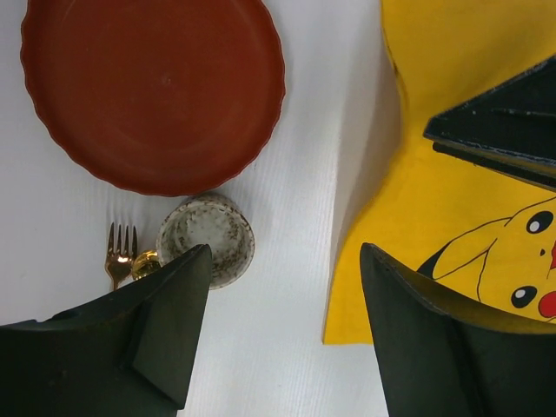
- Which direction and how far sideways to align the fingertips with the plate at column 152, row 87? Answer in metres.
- 0.100 m to the left
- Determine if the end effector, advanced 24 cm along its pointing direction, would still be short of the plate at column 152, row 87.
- No
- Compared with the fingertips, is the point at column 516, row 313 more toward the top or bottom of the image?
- Bottom
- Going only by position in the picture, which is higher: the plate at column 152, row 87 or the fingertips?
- The plate at column 152, row 87
